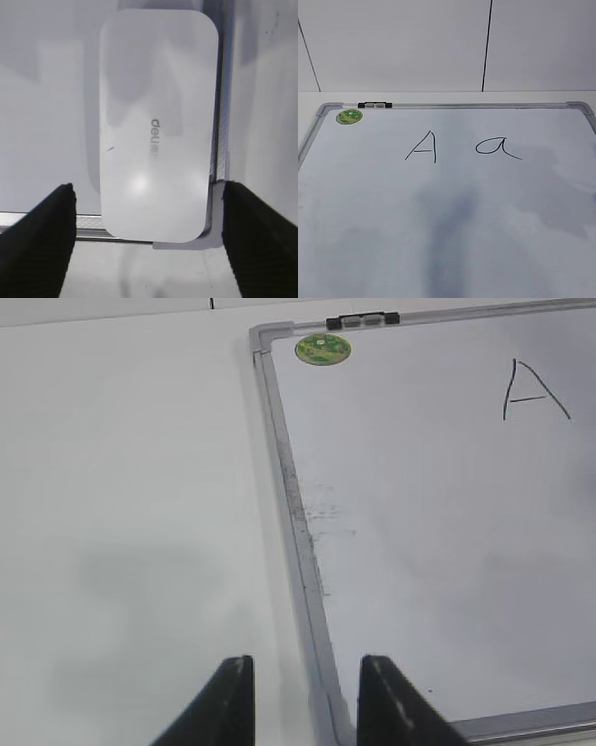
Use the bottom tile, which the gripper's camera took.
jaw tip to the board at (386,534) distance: 11 inches
